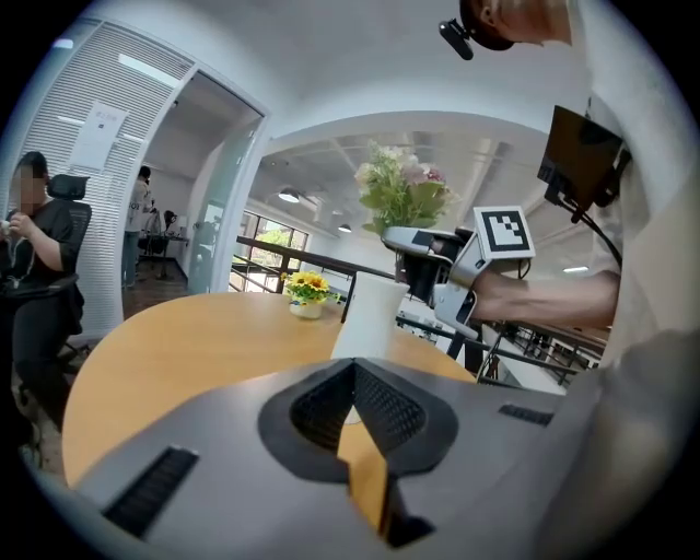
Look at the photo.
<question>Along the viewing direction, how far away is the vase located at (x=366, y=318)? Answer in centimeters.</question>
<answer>Around 20.9 centimeters.</answer>
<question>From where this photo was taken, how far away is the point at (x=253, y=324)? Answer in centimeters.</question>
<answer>Around 41.9 centimeters.</answer>
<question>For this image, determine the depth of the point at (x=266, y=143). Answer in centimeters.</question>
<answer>Around 124.8 centimeters.</answer>
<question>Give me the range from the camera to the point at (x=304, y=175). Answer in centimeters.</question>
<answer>Around 372.6 centimeters.</answer>
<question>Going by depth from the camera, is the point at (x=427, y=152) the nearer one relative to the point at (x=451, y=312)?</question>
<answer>No.</answer>
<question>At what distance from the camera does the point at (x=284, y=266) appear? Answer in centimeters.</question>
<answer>Around 123.9 centimeters.</answer>
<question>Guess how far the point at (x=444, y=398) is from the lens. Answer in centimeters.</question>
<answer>Around 5.8 centimeters.</answer>
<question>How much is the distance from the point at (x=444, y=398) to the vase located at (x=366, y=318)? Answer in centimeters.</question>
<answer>Around 15.2 centimeters.</answer>
